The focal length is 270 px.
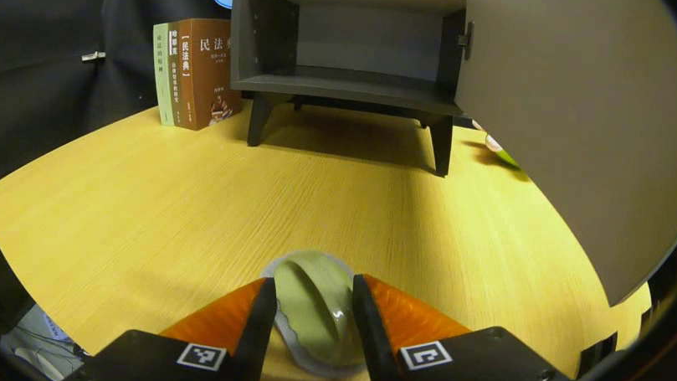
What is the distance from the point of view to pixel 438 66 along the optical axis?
50.2 centimetres

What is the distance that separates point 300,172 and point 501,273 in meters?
0.319

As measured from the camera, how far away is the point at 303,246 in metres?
0.275

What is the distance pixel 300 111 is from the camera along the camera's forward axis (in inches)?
25.41

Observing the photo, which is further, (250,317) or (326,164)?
(326,164)

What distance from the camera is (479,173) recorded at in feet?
1.458

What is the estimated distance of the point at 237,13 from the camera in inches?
12.04

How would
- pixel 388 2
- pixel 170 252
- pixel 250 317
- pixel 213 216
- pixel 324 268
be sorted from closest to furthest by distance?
pixel 250 317
pixel 324 268
pixel 170 252
pixel 213 216
pixel 388 2

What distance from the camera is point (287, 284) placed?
15.6 centimetres

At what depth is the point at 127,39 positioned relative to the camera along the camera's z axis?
609mm

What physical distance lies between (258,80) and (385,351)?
42.2cm

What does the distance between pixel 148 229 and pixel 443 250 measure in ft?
1.122

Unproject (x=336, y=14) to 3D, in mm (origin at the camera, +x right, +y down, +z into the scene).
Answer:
(8, -445, 482)

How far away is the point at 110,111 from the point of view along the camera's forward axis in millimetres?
746

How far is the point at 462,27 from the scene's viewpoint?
0.334 m

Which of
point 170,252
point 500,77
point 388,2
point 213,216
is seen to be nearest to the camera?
point 500,77

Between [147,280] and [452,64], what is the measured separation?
0.573m

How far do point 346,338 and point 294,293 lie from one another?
4.6 cm

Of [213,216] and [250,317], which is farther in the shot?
[213,216]

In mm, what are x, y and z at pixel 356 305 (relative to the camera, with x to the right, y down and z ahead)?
(11, 70, 132)

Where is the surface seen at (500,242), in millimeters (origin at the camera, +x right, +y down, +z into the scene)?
(209, 81, 296)

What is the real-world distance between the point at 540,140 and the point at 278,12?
1.668 ft
